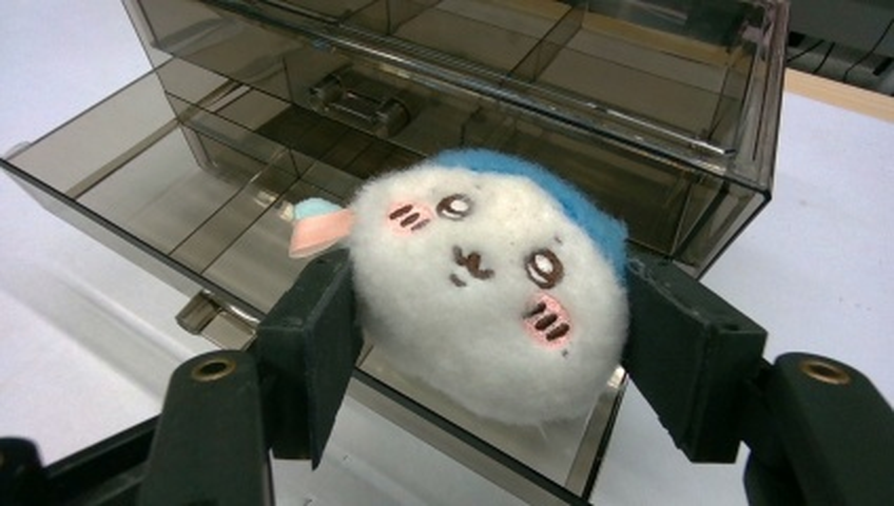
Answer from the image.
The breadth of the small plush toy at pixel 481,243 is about 6 centimeters.
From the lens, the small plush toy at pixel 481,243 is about 8 centimeters away.
